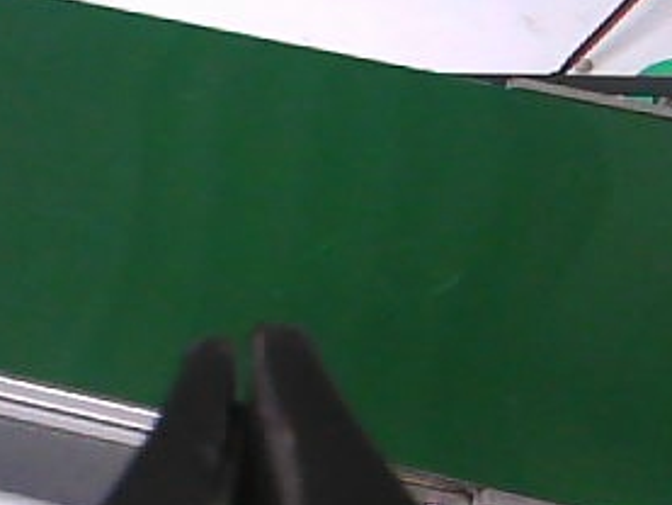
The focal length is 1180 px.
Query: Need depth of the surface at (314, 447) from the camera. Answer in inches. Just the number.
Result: 3.6
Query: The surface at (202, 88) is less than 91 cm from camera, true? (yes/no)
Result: yes
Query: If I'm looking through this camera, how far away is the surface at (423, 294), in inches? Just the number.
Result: 13.7
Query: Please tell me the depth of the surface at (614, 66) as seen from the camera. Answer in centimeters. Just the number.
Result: 51.4
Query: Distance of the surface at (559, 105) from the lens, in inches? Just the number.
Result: 15.8
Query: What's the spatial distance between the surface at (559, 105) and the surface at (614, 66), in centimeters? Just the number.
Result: 12.6
